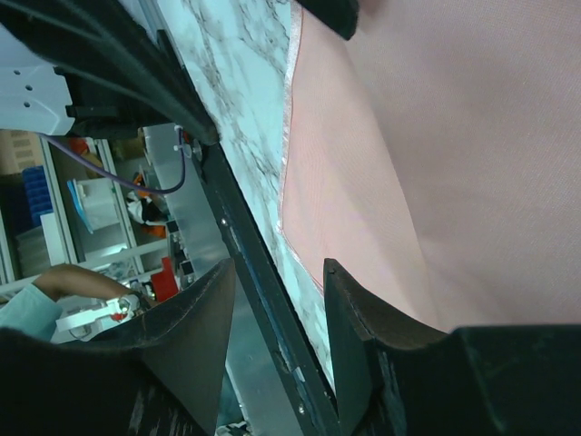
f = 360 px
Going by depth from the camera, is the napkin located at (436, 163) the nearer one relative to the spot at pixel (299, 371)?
Yes
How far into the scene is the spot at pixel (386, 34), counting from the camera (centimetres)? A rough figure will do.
Depth: 15 centimetres.
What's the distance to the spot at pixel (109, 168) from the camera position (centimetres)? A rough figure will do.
Somewhere near 224 centimetres.
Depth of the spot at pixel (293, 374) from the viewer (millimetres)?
392 millimetres, roughly.
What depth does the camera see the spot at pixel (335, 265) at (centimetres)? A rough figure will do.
It's about 13 centimetres away.
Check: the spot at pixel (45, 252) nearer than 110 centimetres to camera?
No
